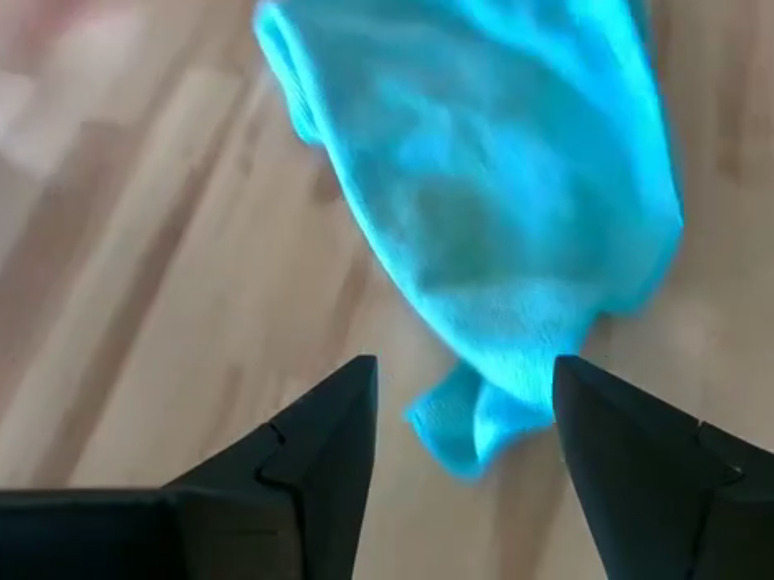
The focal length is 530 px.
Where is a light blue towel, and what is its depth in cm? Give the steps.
Pixel: (474, 95)
Endpoints: (369, 239), (662, 124)
Span in pixels = sqrt((662 - 369)^2 + (239 - 124)^2) = 315 px
Real span ≈ 16.1 cm
Distance from the camera = focal length * real span / span in pixels = 530 * 16.1 / 315 = 27.1 cm
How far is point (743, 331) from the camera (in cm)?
25.4
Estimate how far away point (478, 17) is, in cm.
30.1
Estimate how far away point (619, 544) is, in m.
0.080
